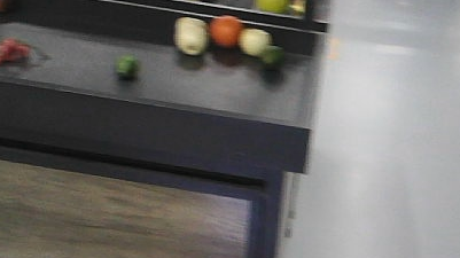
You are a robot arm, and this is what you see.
Q1. Does the orange near (224, 29) surpass 0.1 metres in width?
A1. No.

Q2. What depth would a depth sensor at the camera report for the orange near (224, 29) in m? Roughly is fine.
A2. 1.6

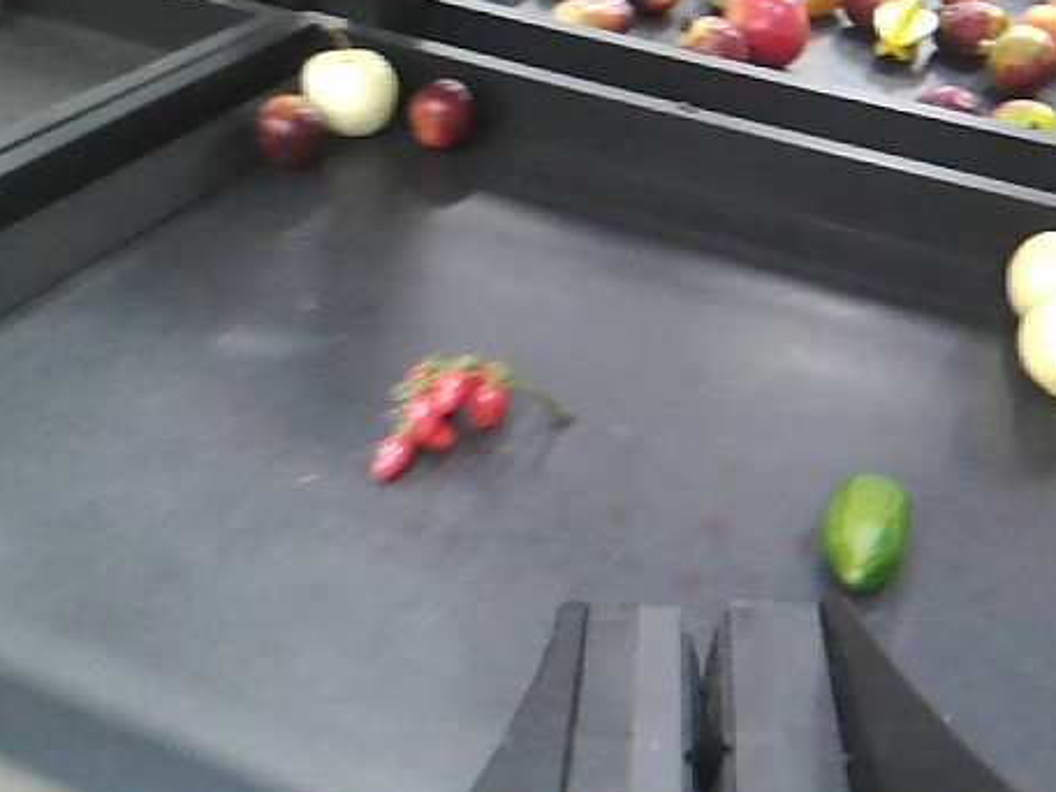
Q3. Does the green bumpy fruit near (867, 522) surpass 0.03 metres in width?
A3. Yes.

Q4. What depth would a depth sensor at the camera report for the green bumpy fruit near (867, 522) in m? Roughly is fine.
A4. 0.7

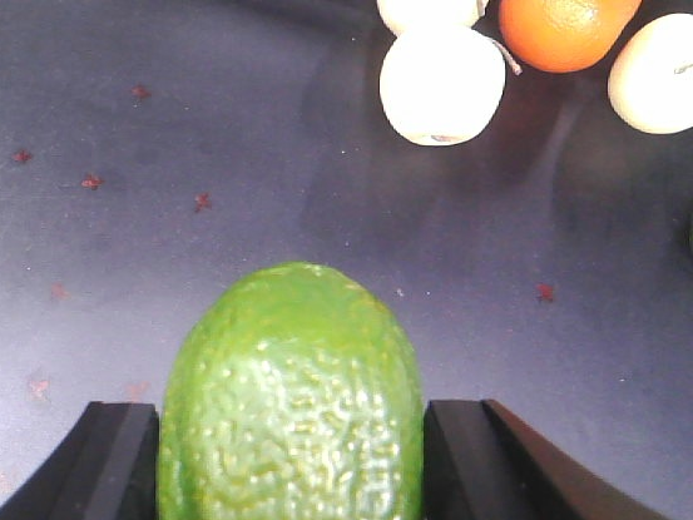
Q5. Does the pale round fruit near (444, 74) surpass 0.1 metres in width?
A5. No.

Q6. What depth would a depth sensor at the camera report for the green bumpy fruit near (290, 444) in m? Roughly is fine.
A6. 0.1

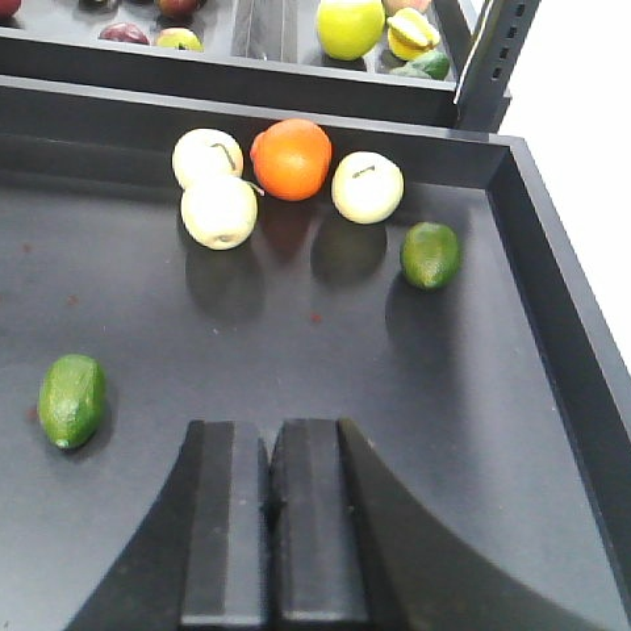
Q7. Does the small smooth green fruit near (430, 255) surpass 0.035 metres in width?
A7. Yes.

Q8. What depth would a depth sensor at the camera report for the orange near (292, 151) in m? Roughly is fine.
A8. 0.7

